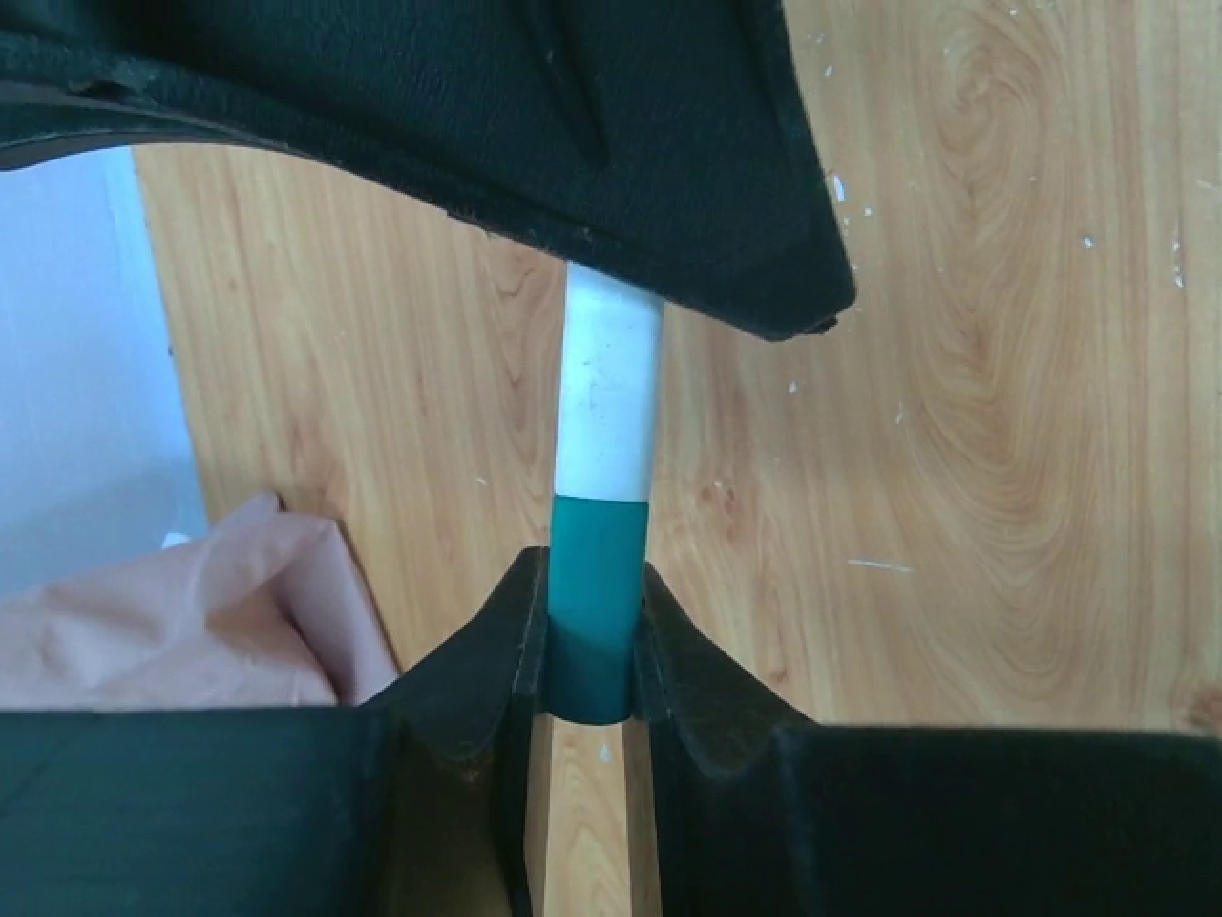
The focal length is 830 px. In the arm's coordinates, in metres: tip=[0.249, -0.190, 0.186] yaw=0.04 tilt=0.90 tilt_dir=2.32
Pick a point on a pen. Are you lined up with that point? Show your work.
Pen: at (611, 392)
Where the gripper would land if lowered straight down: (918, 436)
Gap right in the picture ≈ 0.026 m, after correcting for the viewing angle (in raw pixels, the point is left of the landing spot)
Gap up in the picture ≈ 0.037 m
Picture right, in the arm's axes = (cos(yaw), sin(yaw)) = (cos(0.04), sin(0.04)) = (0.999, 0.040)
Picture up, in the arm's axes = (-sin(yaw), cos(yaw)) = (-0.040, 0.999)
Move = gap right × picture right + gap up × picture up = 0.026 × (0.999, 0.040) + 0.037 × (-0.040, 0.999) = (0.024, 0.038) m
New position = tip + move = (0.249, -0.190) + (0.024, 0.038) = (0.273, -0.152) m
Length of the move = √(0.024² + 0.038²) = 0.045 m
Lined up (within 0.02 m)? 0.045 ≥ 0.02, so no
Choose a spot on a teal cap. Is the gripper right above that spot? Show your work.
Teal cap: at (596, 602)
Where the gripper would land if lowered straight down: (918, 436)
Gap right in the picture ≈ 0.027 m, after correcting for the viewing angle (in raw pixels, the point is left of the landing spot)
Gap up in the picture ≈ 0.011 m, after correcting for the viewing angle (in raw pixels, the point is below the landing spot)
Picture right, in the arm's axes = (cos(yaw), sin(yaw)) = (cos(0.04), sin(0.04)) = (0.999, 0.040)
Picture up, in the arm's axes = (-sin(yaw), cos(yaw)) = (-0.040, 0.999)
Move = gap right × picture right + gap up × picture up = 0.027 × (0.999, 0.040) + 0.011 × (-0.040, 0.999) = (0.027, 0.012) m
New position = tip + move = (0.249, -0.190) + (0.027, 0.012) = (0.276, -0.178) m
Length of the move = √(0.027² + 0.012²) = 0.030 m
Lined up (within 0.02 m)? 0.030 ≥ 0.02, so no
